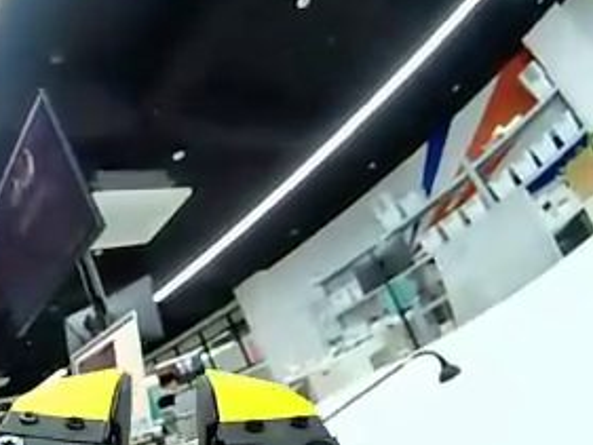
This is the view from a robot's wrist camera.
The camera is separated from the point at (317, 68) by 11.8 feet.
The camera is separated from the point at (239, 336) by 17.6 feet.
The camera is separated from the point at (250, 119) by 12.3 feet.
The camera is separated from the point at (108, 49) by 8.0 feet.
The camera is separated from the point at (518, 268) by 4.8 feet.
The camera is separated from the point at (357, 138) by 16.2 feet.
